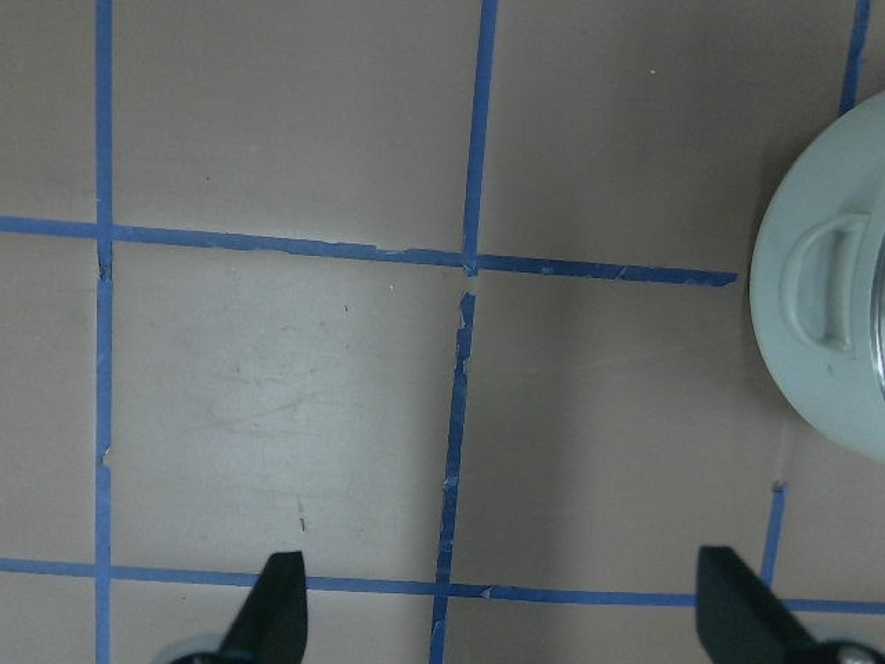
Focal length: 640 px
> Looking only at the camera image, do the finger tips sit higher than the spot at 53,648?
yes
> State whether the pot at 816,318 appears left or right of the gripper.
right
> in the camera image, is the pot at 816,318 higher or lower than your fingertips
higher
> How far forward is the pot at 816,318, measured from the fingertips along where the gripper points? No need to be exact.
7 inches
